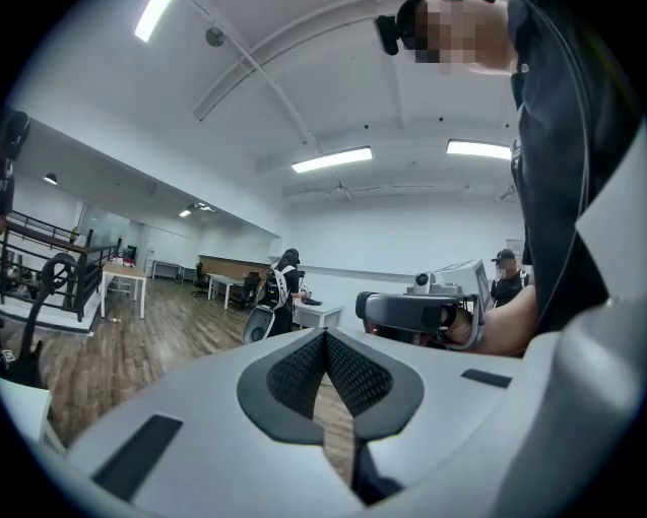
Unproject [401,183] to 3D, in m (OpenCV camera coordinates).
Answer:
(1.466, -1.408, 2.482)

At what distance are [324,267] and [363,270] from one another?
2.682 feet

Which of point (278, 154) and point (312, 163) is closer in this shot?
point (312, 163)

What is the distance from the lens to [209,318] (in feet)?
8.822

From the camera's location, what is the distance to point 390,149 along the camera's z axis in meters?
1.943

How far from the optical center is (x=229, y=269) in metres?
4.666

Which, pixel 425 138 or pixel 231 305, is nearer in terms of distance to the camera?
pixel 425 138

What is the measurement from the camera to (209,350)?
161.0 centimetres

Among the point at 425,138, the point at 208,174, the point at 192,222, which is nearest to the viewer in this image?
the point at 425,138

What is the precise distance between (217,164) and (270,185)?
1327mm

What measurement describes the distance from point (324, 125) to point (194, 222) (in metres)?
6.102

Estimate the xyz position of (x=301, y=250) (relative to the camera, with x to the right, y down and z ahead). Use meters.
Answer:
(-0.525, -0.203, 3.540)

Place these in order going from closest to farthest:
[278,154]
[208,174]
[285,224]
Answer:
[208,174] < [278,154] < [285,224]

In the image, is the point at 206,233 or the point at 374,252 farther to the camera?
the point at 206,233

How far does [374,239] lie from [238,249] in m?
4.156

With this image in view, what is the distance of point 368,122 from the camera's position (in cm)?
165.9

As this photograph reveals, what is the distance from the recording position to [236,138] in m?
2.086

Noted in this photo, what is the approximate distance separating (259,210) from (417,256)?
330.1cm

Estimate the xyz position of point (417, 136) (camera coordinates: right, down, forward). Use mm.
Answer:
(1358, -1739, 1600)

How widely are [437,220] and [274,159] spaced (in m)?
3.358

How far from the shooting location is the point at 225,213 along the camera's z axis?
2.506 metres

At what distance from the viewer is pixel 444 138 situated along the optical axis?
1460 mm

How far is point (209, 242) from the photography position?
5285 millimetres
